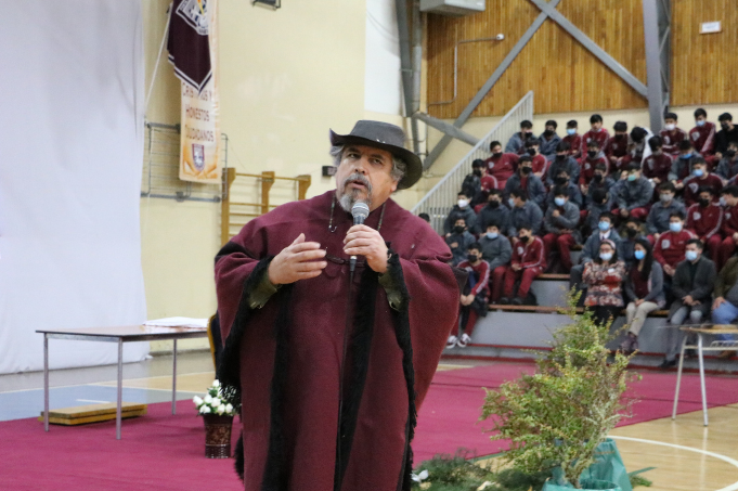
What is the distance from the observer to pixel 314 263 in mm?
2363

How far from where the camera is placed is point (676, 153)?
13.0 m

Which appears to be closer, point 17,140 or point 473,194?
point 17,140

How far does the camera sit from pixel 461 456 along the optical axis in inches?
191

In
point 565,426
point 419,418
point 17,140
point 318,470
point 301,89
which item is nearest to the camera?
point 318,470

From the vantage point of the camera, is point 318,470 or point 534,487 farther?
point 534,487

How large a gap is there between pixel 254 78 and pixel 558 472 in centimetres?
1014

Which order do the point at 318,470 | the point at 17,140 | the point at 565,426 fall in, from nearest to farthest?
the point at 318,470 → the point at 565,426 → the point at 17,140

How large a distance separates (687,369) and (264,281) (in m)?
9.32

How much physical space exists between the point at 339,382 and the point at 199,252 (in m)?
9.90

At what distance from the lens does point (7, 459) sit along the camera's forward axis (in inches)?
199

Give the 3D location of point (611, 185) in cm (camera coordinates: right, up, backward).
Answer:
(328, 81, -1280)

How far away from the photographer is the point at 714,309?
1028 centimetres

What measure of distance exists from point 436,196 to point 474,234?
6.48 feet

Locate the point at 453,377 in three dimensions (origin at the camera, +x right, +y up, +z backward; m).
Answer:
(0.87, -1.36, -9.69)

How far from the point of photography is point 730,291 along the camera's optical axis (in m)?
10.4

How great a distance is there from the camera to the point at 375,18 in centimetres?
1595

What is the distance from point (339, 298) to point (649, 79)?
12.4 meters

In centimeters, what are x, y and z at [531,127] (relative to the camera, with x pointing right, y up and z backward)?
(257, 186, -1495)

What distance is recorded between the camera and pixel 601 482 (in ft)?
11.8

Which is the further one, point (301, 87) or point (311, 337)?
point (301, 87)

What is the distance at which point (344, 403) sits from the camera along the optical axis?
2.55 meters

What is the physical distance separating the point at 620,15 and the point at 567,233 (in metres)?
4.40
